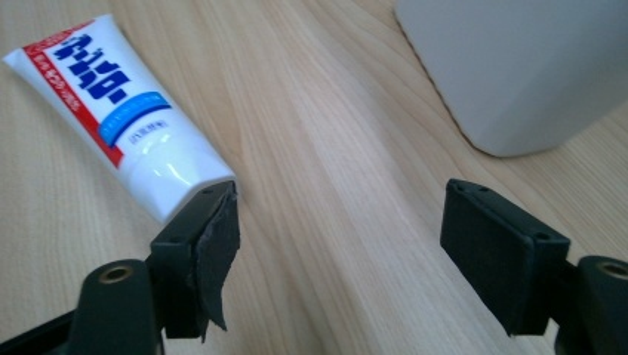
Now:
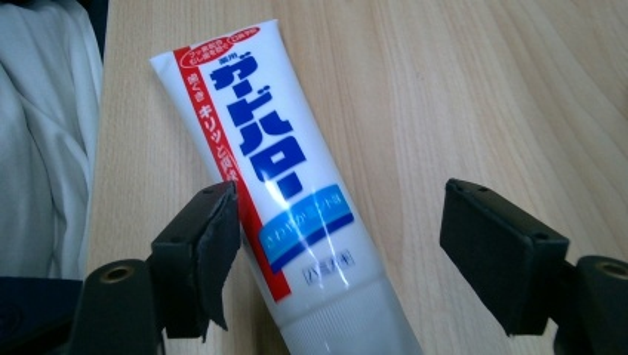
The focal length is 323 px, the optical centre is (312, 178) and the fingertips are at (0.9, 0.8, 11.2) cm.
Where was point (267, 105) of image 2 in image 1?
[100, 59]
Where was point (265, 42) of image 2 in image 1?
[99, 26]
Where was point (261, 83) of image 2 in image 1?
[95, 48]
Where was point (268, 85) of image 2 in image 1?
[100, 47]
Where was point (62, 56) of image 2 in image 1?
out of view
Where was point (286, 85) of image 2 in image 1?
[116, 45]
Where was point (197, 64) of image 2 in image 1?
[42, 49]
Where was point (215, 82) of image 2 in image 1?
[58, 56]
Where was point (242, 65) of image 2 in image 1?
[80, 43]
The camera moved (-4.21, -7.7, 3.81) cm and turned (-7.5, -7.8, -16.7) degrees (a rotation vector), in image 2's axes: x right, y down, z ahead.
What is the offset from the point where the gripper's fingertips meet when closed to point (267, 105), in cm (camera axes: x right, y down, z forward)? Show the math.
Match in image 1: (100, 59)
Lens distortion: small
Corrected for the turn = (100, 59) rotated by (7.5, 7.8, 16.7) degrees = (193, -32)
Shift in y = -32 - 105 = -137 px
Pixels from centre = -32 - 178 = -210 px
Depth = (focal length * move down - pixels from centre * move ahead) / shift = (323 * (-7.7) - (-210) * 3.81) / (-137) = (-2487.1 - (-800.1)) / (-137) = -1687 / (-137) = 12.3 cm
Right of the camera = (x - centre x) * depth / focal length = (267 - 312) * 12.3 / 323 = -1.7 cm
Down from the camera = (y - centre y) * depth / focal length = (105 - 178) * 12.3 / 323 = -2.8 cm
Offset = (right, down, depth) - fingertips = (-1.7, -2.8, 12.3) - (0.9, 0.8, 11.2) = (-2.6, -3.6, 1.1) cm
Would closing now pinch that exact spot? no
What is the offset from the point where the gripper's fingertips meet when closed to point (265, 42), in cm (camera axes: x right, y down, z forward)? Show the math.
Match in image 1: (99, 26)
Lens distortion: small
Corrected for the turn = (99, 26) rotated by (7.5, 7.8, 16.7) degrees = (200, -67)
Shift in y = -67 - 42 = -109 px
Pixels from centre = -67 - 178 = -245 px
Depth = (focal length * move down - pixels from centre * move ahead) / shift = (323 * (-7.7) - (-245) * 3.81) / (-109) = (-2487.1 - (-933.45)) / (-109) = -1553.65 / (-109) = 14.3 cm
Right of the camera = (x - centre x) * depth / focal length = (265 - 312) * 14.3 / 323 = -2.1 cm
Down from the camera = (y - centre y) * depth / focal length = (42 - 178) * 14.3 / 323 = -6.0 cm
Offset = (right, down, depth) - fingertips = (-2.1, -6.0, 14.3) - (0.9, 0.8, 11.2) = (-3.0, -6.8, 3.1) cm
Would closing now pinch that exact spot? no
